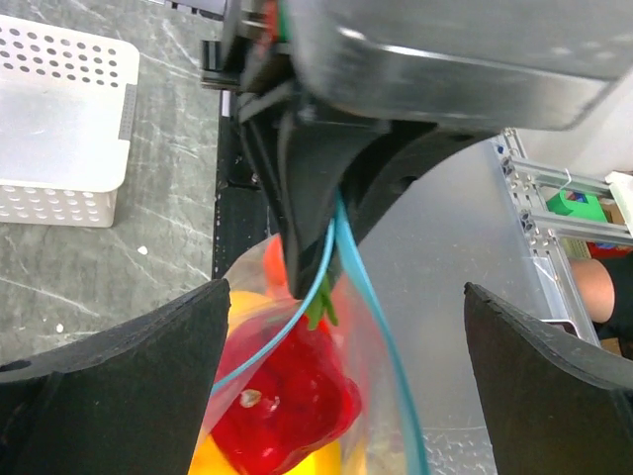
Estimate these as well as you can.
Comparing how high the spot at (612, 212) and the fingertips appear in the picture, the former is higher.
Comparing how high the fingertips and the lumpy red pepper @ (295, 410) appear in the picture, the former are higher.
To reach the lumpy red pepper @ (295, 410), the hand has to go left.
